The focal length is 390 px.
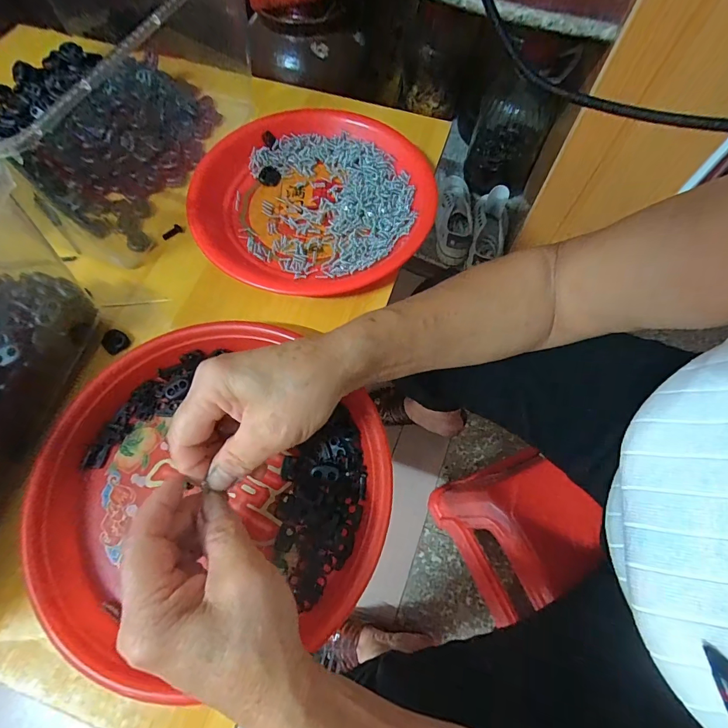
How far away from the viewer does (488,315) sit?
10.95 inches

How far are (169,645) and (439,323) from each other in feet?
0.73

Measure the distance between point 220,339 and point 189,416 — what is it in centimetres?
11.8

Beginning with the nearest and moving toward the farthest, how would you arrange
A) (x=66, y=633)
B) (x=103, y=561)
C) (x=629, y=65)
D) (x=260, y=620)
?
(x=260, y=620)
(x=66, y=633)
(x=103, y=561)
(x=629, y=65)

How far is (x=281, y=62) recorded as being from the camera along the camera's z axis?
84.2 centimetres

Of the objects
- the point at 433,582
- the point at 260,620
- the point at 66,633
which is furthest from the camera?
the point at 433,582

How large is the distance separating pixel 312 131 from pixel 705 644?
1.646 feet

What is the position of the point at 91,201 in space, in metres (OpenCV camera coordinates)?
(-0.257, -0.153, 0.370)

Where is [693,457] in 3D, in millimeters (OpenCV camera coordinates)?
(180, 51, 214)

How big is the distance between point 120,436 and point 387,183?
331mm

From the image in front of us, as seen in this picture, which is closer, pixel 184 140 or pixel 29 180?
pixel 29 180

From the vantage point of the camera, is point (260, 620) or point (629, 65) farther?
point (629, 65)

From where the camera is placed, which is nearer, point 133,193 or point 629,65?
point 133,193

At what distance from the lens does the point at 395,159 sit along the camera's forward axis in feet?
1.34

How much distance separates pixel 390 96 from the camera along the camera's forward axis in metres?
1.06

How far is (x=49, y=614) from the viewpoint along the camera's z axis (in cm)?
23.6

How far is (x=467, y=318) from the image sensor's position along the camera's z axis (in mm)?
273

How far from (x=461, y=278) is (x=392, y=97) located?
3.334 ft

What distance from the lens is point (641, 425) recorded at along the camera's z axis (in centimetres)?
25.4

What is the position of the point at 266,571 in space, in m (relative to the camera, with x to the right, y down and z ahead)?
(-0.047, 0.100, 0.190)

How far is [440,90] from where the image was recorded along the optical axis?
1.01 meters

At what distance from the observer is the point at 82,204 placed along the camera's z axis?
368 mm

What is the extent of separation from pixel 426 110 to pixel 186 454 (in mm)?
1201
